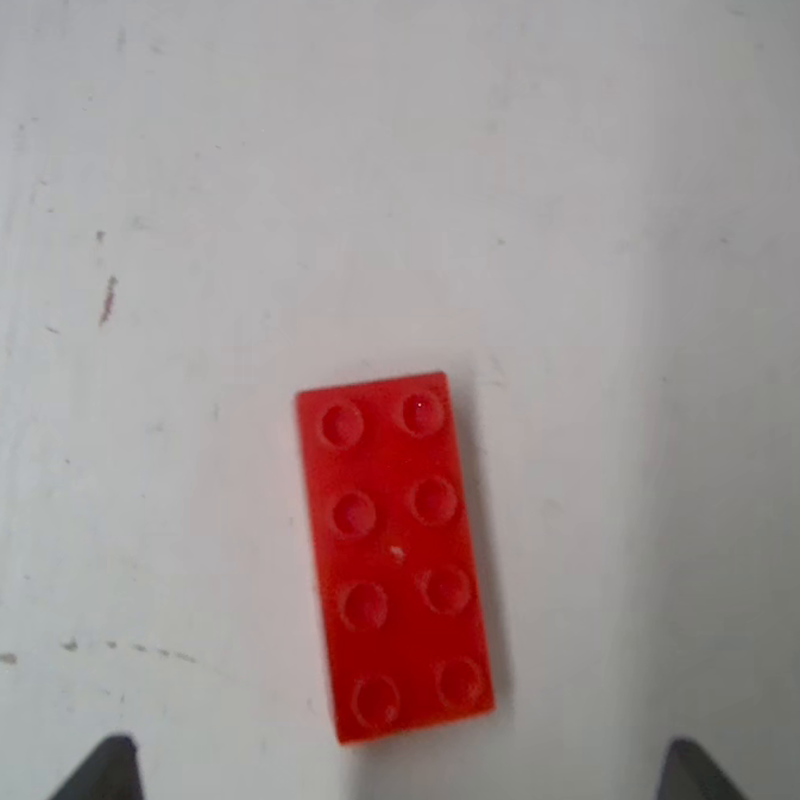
What's the camera depth reading for the red lego brick near [401, 600]? No need to be exact. Answer: 6 inches.
